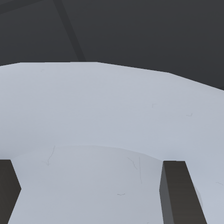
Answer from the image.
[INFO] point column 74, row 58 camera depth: 90 millimeters
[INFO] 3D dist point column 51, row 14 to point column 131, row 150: 65 millimeters
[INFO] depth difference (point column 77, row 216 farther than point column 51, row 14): 70 millimeters
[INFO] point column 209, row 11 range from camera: 80 millimeters
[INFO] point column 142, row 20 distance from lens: 82 millimeters
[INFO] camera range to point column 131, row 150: 114 millimeters
